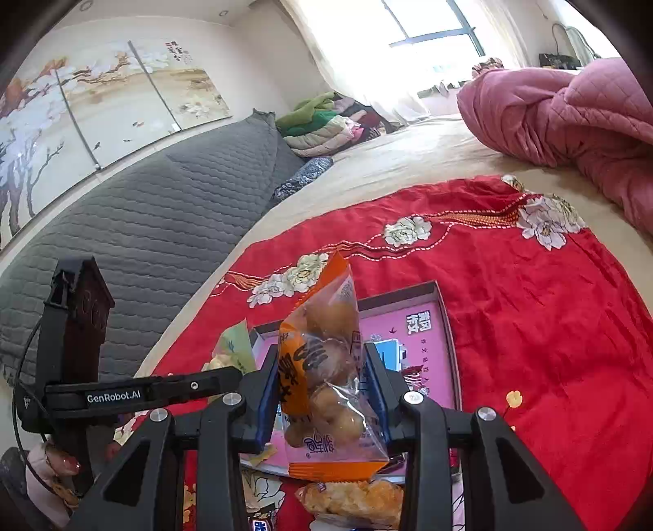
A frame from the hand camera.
Query: what is the distance from camera to the grey headboard at [143, 229] minus the distance to the crisp-like pack at [351, 498]
Answer in mm. Answer in a sentence.
Result: The distance from the camera to the grey headboard at [143, 229] exceeds that to the crisp-like pack at [351, 498] by 585 mm.
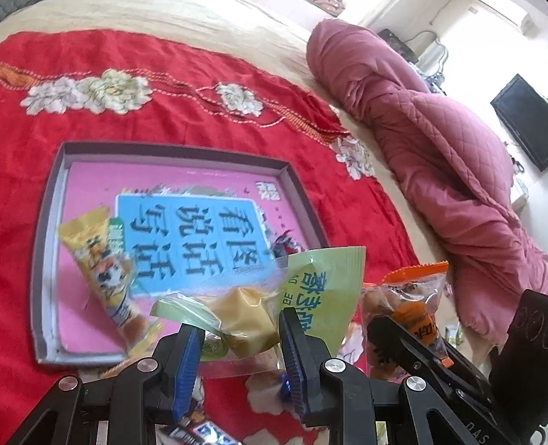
Query: what is the distance from camera to the spot at pixel [159, 212] minus the distance to the shallow cardboard box lid at [44, 250]
Answer in mm. Answer in a sentence.
Result: The distance from the camera to the spot at pixel [159, 212] exceeds that to the shallow cardboard box lid at [44, 250] by 98 mm.
